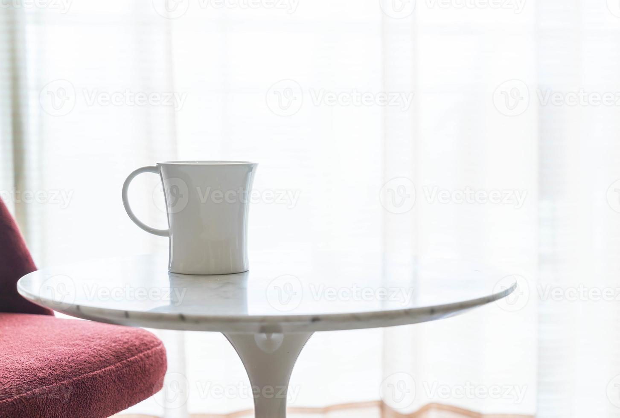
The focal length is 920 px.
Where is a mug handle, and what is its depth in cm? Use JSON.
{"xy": [129, 209], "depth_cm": 93.0}
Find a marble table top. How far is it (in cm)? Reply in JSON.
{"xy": [270, 292], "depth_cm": 79.4}
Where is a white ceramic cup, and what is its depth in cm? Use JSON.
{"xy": [203, 213], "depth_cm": 85.6}
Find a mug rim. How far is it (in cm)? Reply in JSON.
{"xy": [206, 162], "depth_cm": 95.4}
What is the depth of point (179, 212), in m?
0.862
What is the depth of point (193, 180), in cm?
85.0
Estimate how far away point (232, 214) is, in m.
0.865
